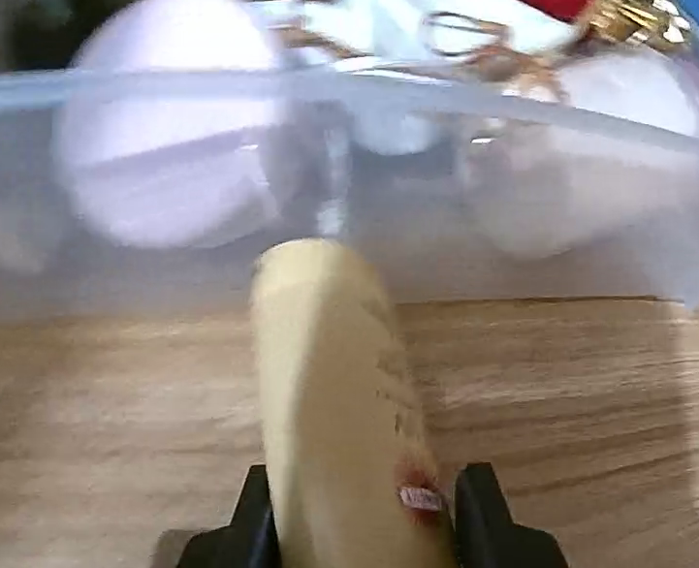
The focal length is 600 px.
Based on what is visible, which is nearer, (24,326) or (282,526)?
(282,526)

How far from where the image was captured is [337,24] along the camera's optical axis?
0.151 m

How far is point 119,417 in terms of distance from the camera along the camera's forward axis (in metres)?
0.129

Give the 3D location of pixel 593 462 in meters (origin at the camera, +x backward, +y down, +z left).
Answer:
(-0.155, 0.050, -0.070)

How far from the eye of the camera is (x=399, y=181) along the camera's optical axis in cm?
12.1

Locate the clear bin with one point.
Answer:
(278, 230)

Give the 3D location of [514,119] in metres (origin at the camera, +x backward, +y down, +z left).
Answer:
(-0.109, -0.032, -0.031)

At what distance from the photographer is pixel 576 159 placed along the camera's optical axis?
0.407ft

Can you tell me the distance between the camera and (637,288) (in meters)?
0.192

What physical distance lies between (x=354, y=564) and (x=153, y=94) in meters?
0.080

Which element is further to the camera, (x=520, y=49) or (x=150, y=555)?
(x=520, y=49)

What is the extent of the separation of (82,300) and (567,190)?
118 millimetres

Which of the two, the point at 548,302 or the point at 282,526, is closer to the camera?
the point at 282,526

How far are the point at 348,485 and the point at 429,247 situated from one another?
7.0 centimetres

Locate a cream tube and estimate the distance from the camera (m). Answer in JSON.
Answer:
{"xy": [346, 443], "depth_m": 0.098}

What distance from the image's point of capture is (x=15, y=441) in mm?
118

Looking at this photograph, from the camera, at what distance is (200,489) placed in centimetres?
12.4

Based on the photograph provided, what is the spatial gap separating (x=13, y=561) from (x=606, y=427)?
162 millimetres

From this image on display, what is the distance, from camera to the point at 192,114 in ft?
0.302
